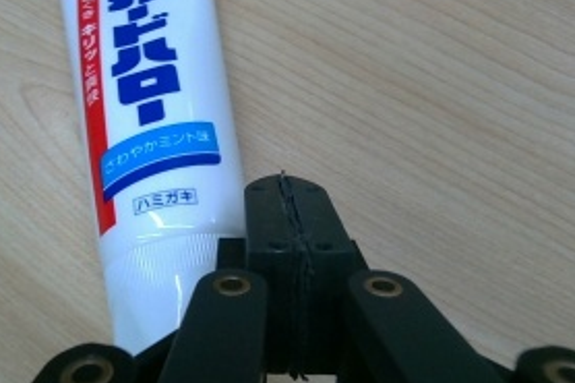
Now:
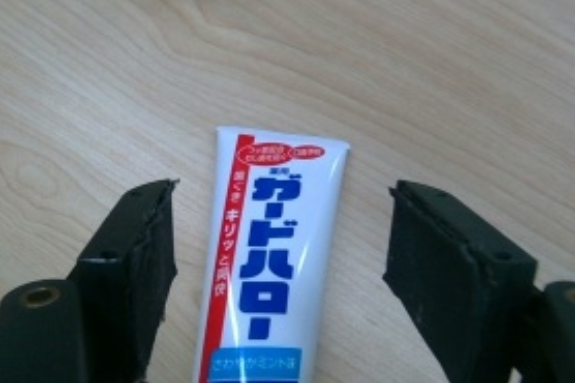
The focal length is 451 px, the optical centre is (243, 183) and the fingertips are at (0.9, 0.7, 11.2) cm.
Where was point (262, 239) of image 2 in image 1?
[131, 38]
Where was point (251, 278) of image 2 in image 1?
[126, 72]
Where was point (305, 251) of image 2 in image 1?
[186, 32]
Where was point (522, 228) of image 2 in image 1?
[475, 56]
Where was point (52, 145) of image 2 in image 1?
out of view
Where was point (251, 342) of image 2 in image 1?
[144, 127]
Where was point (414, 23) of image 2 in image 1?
out of view
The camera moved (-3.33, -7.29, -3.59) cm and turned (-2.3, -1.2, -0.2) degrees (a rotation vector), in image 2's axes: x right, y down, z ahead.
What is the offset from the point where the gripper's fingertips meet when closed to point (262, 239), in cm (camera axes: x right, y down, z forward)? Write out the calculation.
Same point in image 1: (131, 38)
Lens distortion: small
Corrected for the turn = (131, 38) rotated by (2.3, 1.2, 0.2) degrees = (140, 18)
Shift in y = 18 − 239 = -221 px
Pixels from centre = 18 − 183 = -165 px
Depth = (focal length × move down − pixels from centre × move ahead) ÷ shift = (451 × (-7.29) − (-165) × (-3.59)) ÷ (-221) = (-3287.79 − 592.35) ÷ (-221) = -3880.14 ÷ (-221) = 17.6 cm
Right of the camera = (x − centre x) × depth ÷ focal length = (262 − 243) × 17.6 ÷ 451 = 0.7 cm
Down from the camera = (y − centre y) × depth ÷ focal length = (239 − 183) × 17.6 ÷ 451 = 2.2 cm
Offset = (right, down, depth) − fingertips = (0.7, 2.2, 17.6) − (0.9, 0.7, 11.2) = (-0.2, 1.5, 6.4) cm
If I closed now, would that point be between the fingertips? no
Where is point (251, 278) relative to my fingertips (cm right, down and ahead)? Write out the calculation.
Same point in image 1: (126, 72)
Lens distortion: small
Corrected for the turn = (126, 72) rotated by (2.3, 1.2, 0.2) degrees = (135, 53)
Shift in y = 53 − 278 = -225 px
Pixels from centre = 53 − 183 = -130 px
Depth = (focal length × move down − pixels from centre × move ahead) ÷ shift = (451 × (-7.29) − (-130) × (-3.59)) ÷ (-225) = (-3287.79 − 466.7) ÷ (-225) = -3754.49 ÷ (-225) = 16.7 cm
Right of the camera = (x − centre x) × depth ÷ focal length = (251 − 243) × 16.7 ÷ 451 = 0.3 cm
Down from the camera = (y − centre y) × depth ÷ focal length = (278 − 183) × 16.7 ÷ 451 = 3.5 cm
Offset = (right, down, depth) − fingertips = (0.3, 3.5, 16.7) − (0.9, 0.7, 11.2) = (-0.6, 2.8, 5.5) cm
If I closed now, would that point be between the fingertips? no
